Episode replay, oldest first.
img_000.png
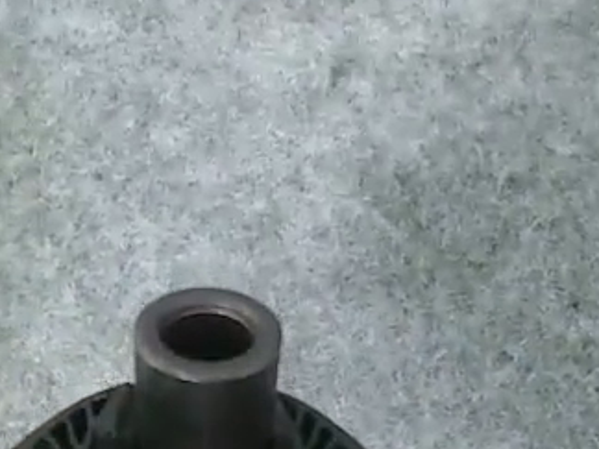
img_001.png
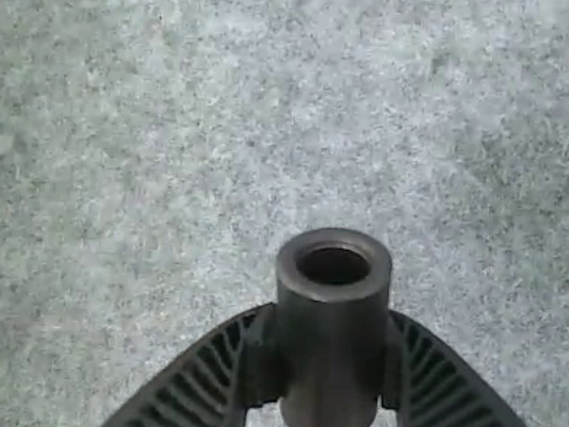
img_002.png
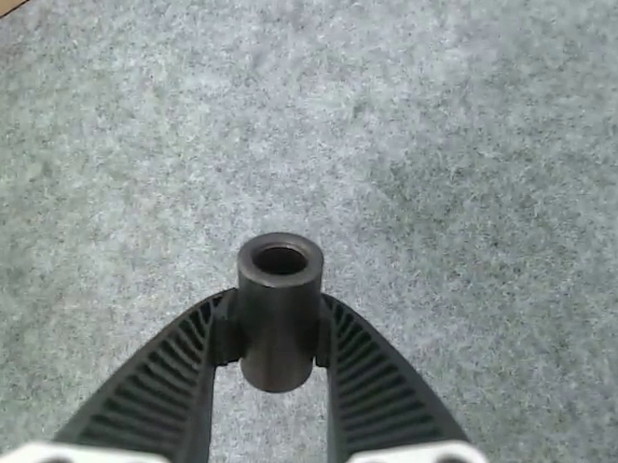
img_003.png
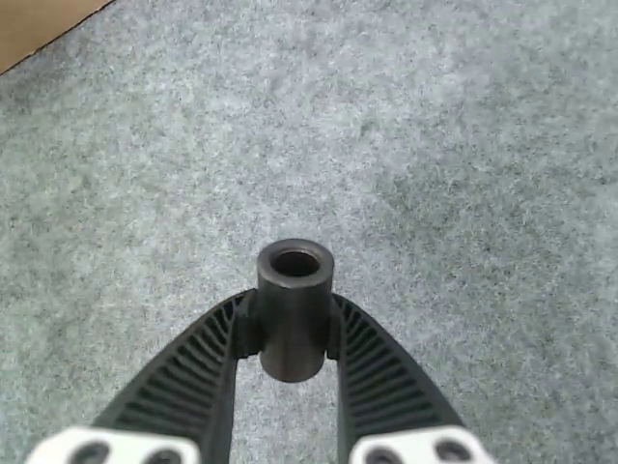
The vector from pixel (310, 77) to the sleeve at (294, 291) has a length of 6.2 in.
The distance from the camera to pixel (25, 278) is 9.7 in.
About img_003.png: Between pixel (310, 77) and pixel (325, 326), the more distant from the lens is pixel (310, 77).
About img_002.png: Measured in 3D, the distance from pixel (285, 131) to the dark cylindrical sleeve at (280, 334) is 5.1 in.
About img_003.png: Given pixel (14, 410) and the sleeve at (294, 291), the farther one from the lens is pixel (14, 410).
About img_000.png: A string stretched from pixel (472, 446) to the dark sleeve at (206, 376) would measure 4.3 in.
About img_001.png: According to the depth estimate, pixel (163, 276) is 9.2 in from the camera.
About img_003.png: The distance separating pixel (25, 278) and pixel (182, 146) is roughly 4.6 in.
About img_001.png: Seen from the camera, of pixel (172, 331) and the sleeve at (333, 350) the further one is pixel (172, 331).
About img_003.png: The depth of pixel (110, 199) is 9.6 in.
